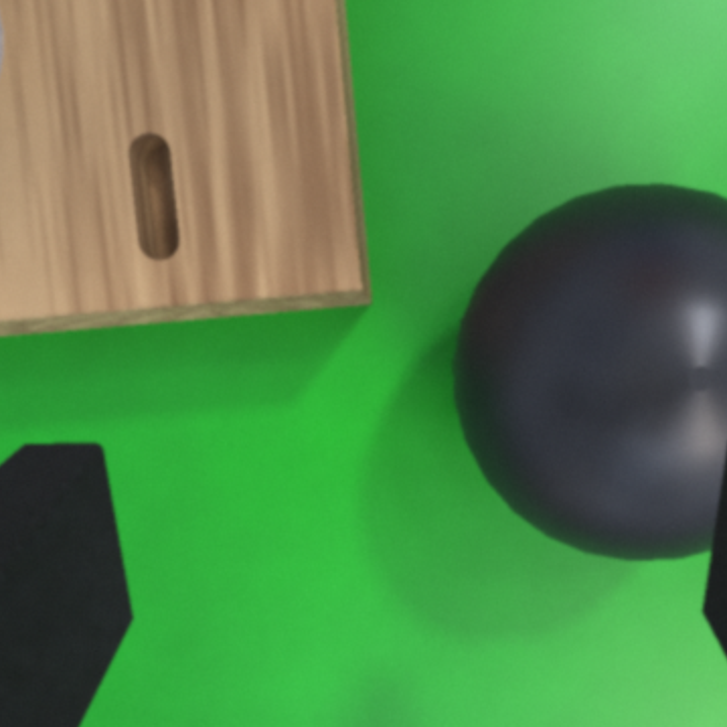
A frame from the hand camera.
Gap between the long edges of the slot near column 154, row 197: 7 mm
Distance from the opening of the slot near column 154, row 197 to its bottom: 10 mm
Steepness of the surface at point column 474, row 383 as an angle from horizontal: 67 degrees
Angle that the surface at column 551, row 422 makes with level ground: 36 degrees
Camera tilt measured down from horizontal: 86 degrees
